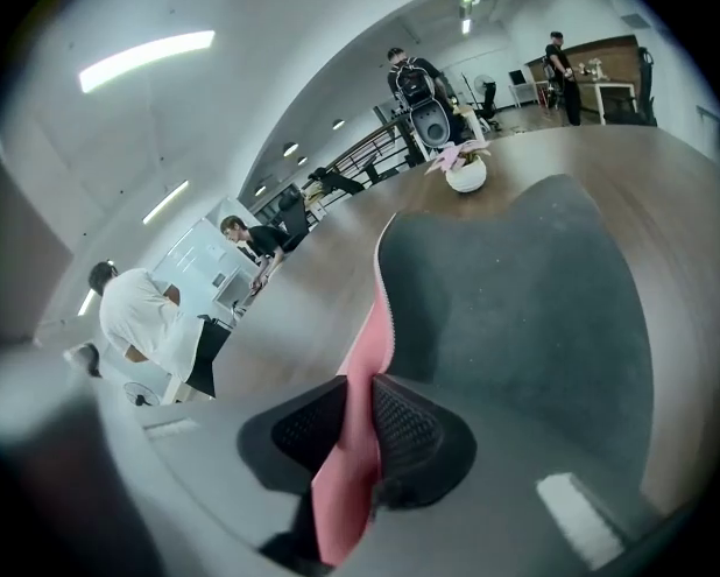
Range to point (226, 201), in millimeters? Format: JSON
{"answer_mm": 3852}
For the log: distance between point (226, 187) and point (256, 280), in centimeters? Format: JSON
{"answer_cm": 428.5}
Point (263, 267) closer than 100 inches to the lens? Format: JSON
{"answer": true}
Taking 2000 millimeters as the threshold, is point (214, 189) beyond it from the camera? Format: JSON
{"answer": true}
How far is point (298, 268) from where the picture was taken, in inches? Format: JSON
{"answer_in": 18.5}
